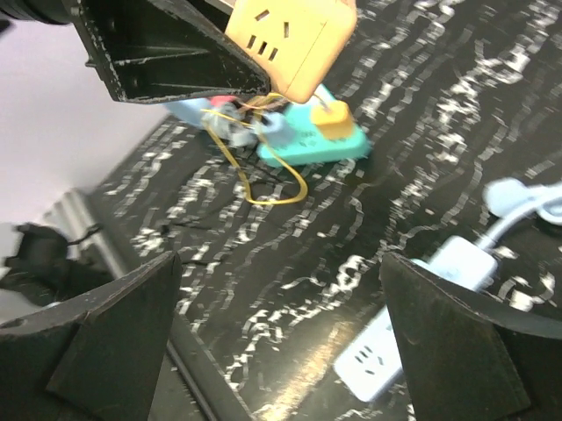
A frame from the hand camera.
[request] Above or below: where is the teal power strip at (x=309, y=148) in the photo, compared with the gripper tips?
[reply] above
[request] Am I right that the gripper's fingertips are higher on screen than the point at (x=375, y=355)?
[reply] yes
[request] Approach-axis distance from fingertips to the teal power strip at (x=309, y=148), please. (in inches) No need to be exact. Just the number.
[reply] 11
